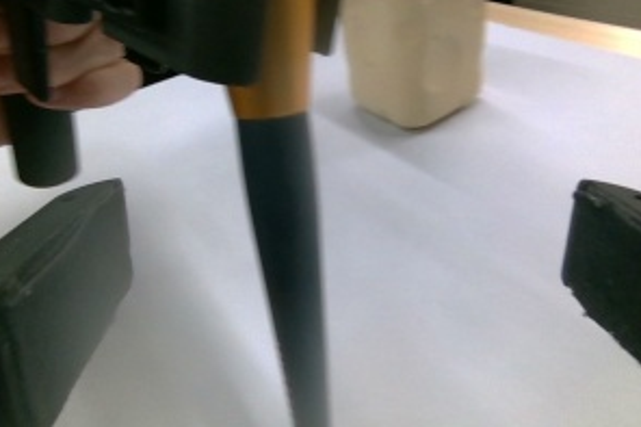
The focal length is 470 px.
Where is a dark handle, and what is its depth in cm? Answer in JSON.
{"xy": [280, 222], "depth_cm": 9.0}
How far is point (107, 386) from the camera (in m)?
0.213
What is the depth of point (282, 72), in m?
0.081
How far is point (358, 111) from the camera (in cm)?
37.7
